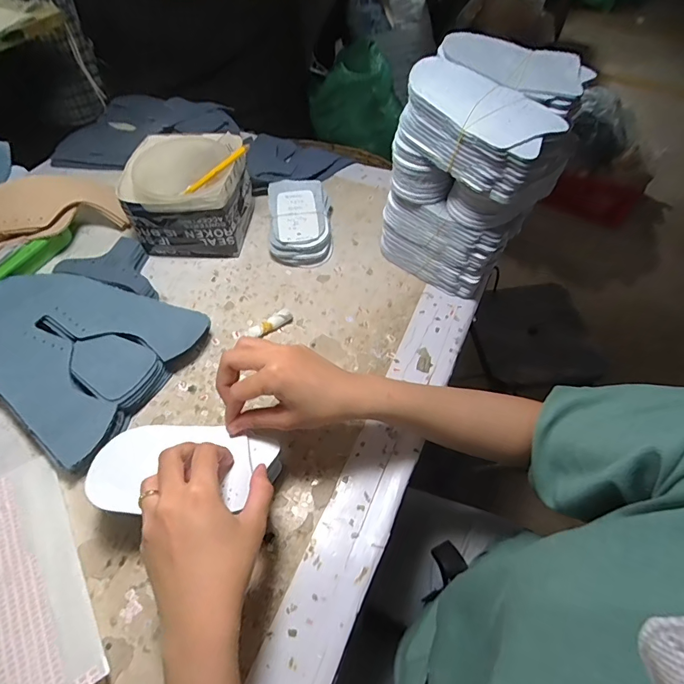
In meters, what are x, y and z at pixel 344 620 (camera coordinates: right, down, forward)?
(0.002, 0.225, 0.341)

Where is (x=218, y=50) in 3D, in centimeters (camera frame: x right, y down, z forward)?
(-47.6, -112.0, 162.5)

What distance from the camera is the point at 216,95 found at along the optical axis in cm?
179.0

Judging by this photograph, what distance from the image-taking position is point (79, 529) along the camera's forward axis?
14.78 inches

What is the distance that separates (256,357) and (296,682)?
24.9 cm

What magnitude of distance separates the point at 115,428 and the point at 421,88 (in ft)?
1.415

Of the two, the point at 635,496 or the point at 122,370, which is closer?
the point at 635,496

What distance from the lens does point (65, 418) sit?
407 millimetres

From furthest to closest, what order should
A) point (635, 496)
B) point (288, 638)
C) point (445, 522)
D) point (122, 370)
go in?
point (445, 522), point (122, 370), point (288, 638), point (635, 496)

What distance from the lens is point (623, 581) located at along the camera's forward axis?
220mm

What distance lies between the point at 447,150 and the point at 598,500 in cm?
32.0

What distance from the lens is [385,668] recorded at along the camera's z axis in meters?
0.496

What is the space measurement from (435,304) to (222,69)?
165.6 cm

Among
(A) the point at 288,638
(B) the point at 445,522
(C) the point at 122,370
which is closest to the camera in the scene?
(A) the point at 288,638

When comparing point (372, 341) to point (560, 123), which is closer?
point (560, 123)

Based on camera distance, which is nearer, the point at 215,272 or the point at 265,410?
the point at 265,410

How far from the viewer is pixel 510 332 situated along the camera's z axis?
0.908 metres

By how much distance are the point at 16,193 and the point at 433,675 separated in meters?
0.706

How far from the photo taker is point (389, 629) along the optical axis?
518 mm

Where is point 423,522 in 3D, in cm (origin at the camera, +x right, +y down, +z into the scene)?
(10.7, 23.9, 55.9)

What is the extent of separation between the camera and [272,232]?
559 millimetres

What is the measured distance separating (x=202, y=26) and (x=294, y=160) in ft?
4.321

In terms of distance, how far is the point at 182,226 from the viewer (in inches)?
20.62
